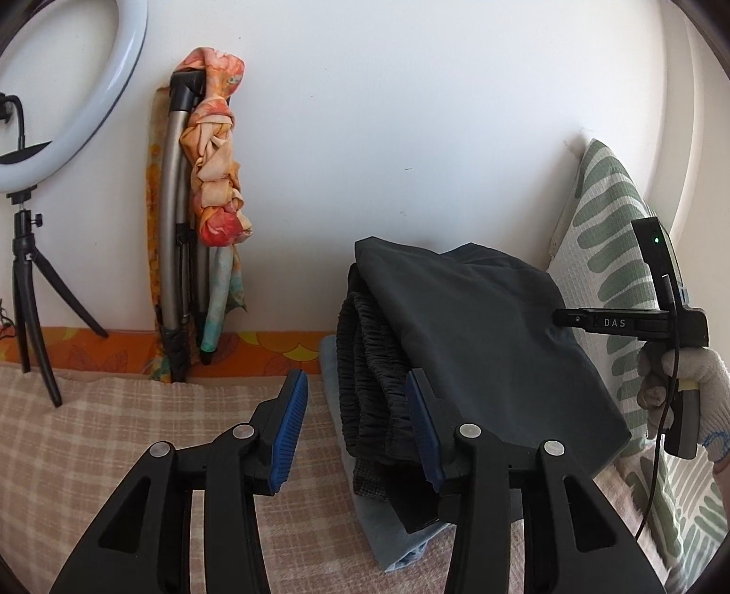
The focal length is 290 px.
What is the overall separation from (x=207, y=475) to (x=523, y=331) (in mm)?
258

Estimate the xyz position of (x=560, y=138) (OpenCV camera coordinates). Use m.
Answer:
(0.323, -0.261, 0.342)

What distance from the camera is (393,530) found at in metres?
0.164

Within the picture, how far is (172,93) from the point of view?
14.8cm

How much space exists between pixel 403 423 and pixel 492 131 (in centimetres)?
36.4

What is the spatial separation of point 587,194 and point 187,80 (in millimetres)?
547

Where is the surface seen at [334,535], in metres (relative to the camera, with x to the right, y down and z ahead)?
(-0.023, 0.193, 0.174)

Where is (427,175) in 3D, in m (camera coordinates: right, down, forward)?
(0.076, -0.146, 0.321)

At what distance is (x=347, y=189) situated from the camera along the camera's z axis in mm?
302

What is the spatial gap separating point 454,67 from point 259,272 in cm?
34.1

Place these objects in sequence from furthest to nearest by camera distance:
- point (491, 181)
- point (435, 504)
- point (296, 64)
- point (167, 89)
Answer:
point (491, 181) → point (296, 64) → point (167, 89) → point (435, 504)

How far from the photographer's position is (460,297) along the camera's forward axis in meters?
0.232

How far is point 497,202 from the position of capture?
0.375 meters

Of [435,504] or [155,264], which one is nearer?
[435,504]

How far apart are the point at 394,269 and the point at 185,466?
201 mm

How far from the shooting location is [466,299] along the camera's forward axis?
0.769ft

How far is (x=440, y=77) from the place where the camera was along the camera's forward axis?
25.2 cm

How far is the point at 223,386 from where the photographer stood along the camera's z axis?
275 mm

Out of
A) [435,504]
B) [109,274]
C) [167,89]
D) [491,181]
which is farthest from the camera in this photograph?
[491,181]

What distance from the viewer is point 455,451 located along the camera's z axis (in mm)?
68

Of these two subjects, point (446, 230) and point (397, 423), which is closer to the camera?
point (397, 423)

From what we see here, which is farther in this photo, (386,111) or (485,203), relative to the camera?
(485,203)

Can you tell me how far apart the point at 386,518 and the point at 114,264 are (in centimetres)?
37.7
